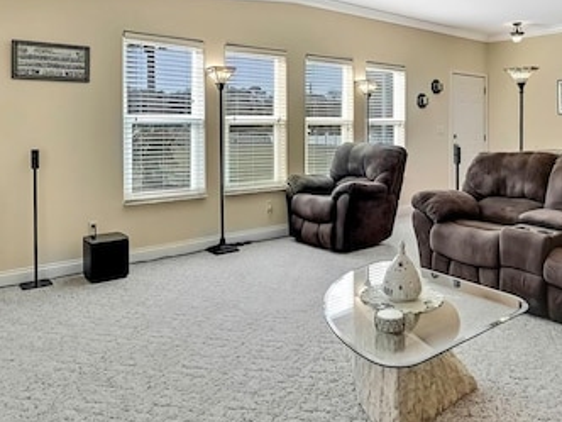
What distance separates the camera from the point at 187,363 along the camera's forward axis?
299 centimetres

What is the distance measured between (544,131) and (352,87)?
3266mm

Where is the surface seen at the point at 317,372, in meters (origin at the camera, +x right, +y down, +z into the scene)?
(0.21, 0.83, 2.79)

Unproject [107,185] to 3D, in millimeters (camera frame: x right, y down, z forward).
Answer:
(-1590, -263, 4995)

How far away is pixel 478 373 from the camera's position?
8.79 feet

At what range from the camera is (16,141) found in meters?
4.57

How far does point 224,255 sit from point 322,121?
81.1 inches

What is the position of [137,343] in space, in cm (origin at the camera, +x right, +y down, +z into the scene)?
(-84, 77, 330)

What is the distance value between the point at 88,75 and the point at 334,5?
2.90 m

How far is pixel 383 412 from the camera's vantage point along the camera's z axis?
7.34 ft

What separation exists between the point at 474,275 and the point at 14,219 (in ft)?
12.5

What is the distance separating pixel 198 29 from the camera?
5.20m

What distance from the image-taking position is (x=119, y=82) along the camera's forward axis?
4918mm

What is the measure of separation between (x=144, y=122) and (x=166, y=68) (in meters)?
0.59

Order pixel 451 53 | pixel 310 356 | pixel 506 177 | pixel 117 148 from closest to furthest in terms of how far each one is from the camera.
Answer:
pixel 310 356 → pixel 506 177 → pixel 117 148 → pixel 451 53

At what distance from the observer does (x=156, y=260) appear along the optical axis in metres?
5.21

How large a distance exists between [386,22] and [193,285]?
433 cm

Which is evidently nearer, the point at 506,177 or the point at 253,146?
the point at 506,177

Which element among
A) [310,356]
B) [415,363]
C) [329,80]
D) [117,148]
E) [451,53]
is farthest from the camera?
[451,53]

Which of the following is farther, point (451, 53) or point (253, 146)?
point (451, 53)

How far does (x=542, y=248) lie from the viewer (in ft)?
10.6

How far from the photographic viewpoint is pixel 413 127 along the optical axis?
7048mm

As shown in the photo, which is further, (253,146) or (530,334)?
(253,146)
